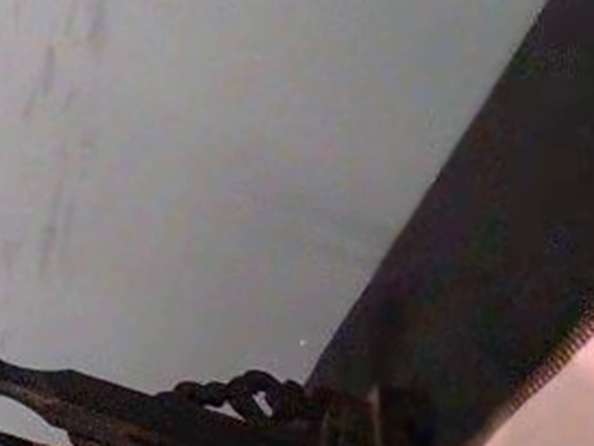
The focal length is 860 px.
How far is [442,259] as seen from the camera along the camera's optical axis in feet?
1.195

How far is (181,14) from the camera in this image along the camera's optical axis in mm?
359

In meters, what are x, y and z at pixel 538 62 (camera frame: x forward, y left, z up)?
(0.337, -0.090, 0.060)

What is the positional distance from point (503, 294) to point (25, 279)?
0.858 ft

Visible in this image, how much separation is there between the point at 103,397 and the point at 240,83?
0.166m

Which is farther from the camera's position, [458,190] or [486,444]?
[458,190]

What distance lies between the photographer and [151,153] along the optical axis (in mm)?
400

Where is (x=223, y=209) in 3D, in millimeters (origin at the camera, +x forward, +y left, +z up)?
(421, 37, 6)

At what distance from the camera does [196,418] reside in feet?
0.902

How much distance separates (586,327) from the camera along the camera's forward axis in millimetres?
242

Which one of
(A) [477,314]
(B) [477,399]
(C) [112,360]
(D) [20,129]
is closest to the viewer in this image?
(B) [477,399]

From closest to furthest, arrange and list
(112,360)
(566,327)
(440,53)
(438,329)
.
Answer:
(566,327) → (438,329) → (440,53) → (112,360)

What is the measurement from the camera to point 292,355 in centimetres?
48.0

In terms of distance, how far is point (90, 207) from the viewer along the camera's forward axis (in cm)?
42.1

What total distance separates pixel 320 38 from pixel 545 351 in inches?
6.50

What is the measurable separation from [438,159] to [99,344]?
217 millimetres

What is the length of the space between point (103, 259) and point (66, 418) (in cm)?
18.7

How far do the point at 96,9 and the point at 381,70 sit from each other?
0.122 metres

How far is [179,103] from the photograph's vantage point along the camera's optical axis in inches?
15.13

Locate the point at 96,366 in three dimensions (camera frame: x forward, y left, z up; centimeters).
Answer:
(49.1, 11.8, -8.4)

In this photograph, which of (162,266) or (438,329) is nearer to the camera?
(438,329)

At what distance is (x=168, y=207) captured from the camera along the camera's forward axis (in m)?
0.420
